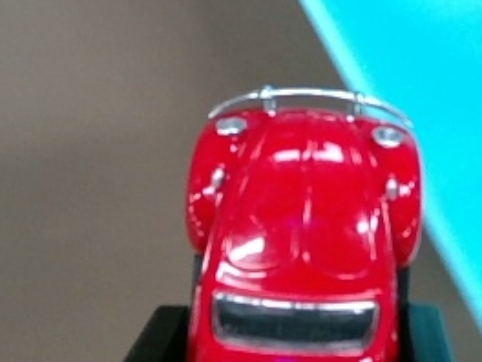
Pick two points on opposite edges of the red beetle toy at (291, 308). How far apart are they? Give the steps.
Actual span ≈ 3.8 cm
Opposite edges: (192, 303), (403, 314)
Span in the image = √((403 - 192)² + (314 - 303)²) = 211 px
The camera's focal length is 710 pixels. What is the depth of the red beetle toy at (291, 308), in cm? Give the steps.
Distance = focal length × actual span / span in the image = 710 × 3.8 / 211 = 12.8 cm
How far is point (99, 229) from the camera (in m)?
0.321
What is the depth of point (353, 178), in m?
0.132
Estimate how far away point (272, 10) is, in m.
0.309
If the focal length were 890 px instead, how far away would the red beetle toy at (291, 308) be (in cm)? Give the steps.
Distance = focal length × actual span / span in the image = 890 × 3.8 / 211 = 16.0 cm
